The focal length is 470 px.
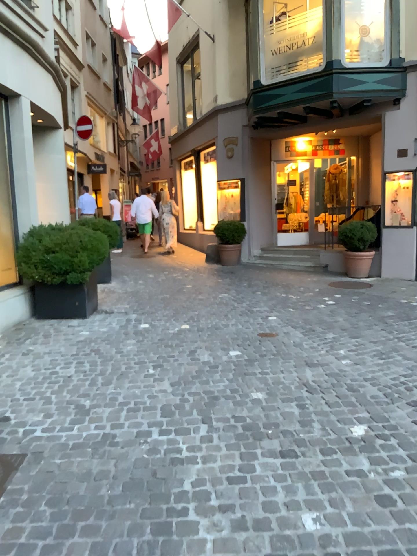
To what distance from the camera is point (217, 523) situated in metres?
1.94

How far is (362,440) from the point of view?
260 centimetres

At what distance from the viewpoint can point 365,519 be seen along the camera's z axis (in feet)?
6.42

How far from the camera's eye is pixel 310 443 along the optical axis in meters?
2.58

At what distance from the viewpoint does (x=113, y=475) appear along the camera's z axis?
230cm

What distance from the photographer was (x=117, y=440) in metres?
2.63

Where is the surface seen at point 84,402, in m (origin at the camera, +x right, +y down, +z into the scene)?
(-0.83, 0.88, 3.16)

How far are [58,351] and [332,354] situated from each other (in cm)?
244

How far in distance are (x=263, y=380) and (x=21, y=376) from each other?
189 cm

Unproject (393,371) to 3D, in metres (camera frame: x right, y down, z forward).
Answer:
(1.47, 0.79, 3.68)

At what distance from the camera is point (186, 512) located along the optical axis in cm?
202

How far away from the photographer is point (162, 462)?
2.41 metres

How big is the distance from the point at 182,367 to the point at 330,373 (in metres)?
1.18

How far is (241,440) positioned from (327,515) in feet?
2.33

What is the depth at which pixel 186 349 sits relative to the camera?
427 cm

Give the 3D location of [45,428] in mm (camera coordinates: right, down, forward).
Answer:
(-977, 941, 2811)
